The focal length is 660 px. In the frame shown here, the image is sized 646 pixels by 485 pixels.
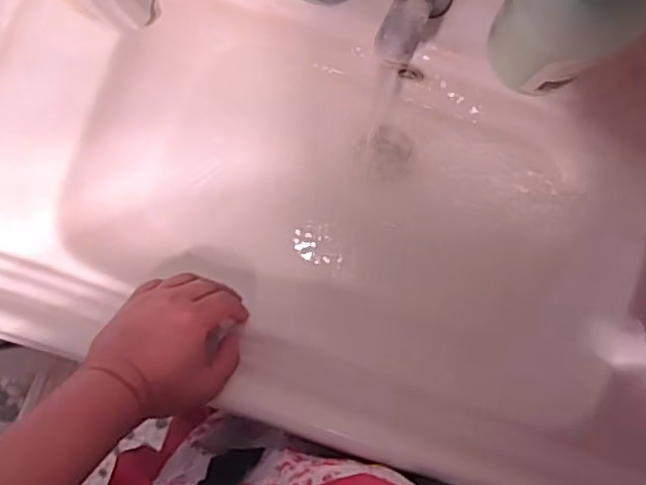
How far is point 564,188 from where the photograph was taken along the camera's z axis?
65.0 cm

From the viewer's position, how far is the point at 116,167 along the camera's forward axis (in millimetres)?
646

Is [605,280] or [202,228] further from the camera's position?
[202,228]

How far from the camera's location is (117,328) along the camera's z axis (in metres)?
0.538

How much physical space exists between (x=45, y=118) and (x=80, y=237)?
0.365 feet

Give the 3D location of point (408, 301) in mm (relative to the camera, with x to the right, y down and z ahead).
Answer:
(89, 59, 675)

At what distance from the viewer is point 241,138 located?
688 millimetres

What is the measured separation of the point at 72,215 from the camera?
62.3 cm

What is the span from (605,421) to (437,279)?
8.21 inches

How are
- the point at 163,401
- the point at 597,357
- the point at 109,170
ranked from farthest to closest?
1. the point at 109,170
2. the point at 597,357
3. the point at 163,401

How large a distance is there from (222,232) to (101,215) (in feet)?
0.369

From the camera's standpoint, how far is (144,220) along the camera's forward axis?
65.8 cm

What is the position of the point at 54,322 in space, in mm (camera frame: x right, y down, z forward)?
(-216, 62, 579)

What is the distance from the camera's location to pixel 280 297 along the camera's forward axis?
654 millimetres

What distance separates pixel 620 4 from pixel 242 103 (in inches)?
16.07

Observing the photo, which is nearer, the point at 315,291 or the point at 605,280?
the point at 605,280

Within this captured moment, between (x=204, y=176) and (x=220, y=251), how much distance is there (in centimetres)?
7.7

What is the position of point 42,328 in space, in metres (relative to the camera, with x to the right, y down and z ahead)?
(-0.223, 0.067, 0.576)

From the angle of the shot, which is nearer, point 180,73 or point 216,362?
point 216,362

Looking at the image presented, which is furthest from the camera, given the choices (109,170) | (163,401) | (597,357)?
(109,170)

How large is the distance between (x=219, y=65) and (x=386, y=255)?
0.257m

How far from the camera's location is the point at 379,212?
691mm

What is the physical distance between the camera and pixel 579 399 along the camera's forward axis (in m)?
0.580
